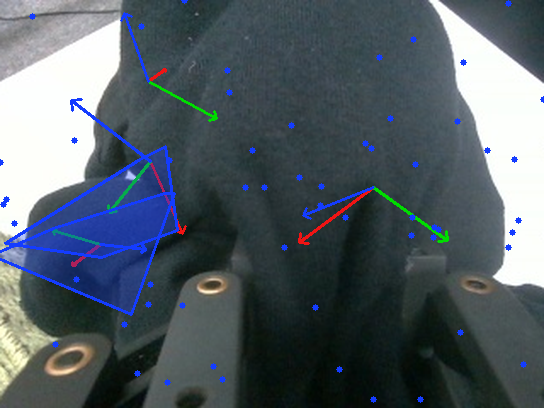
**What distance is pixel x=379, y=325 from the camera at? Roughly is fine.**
3 inches.

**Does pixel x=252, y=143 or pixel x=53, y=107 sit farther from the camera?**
Pixel x=53, y=107.

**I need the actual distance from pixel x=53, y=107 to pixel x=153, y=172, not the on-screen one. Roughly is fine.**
16 inches.

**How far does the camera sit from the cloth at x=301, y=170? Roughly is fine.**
3 inches.

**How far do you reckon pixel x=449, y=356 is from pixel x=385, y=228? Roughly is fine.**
1 inch.

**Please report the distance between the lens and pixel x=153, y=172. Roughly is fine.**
4 inches.

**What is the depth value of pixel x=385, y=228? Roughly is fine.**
3 inches.

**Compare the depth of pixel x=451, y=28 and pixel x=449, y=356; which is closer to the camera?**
Pixel x=449, y=356.

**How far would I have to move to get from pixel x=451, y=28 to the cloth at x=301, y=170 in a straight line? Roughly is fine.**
22 inches.

